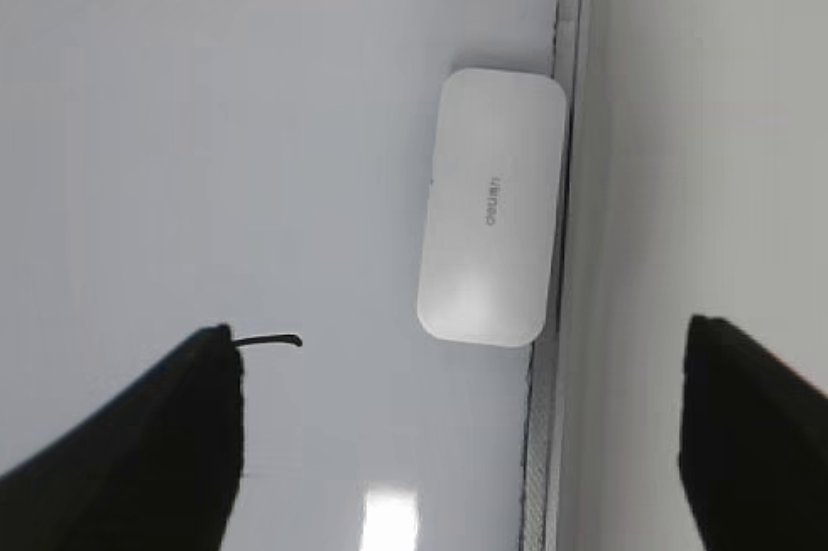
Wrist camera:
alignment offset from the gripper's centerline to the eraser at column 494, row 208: Right: 22 mm / down: 98 mm
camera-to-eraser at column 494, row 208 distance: 411 mm
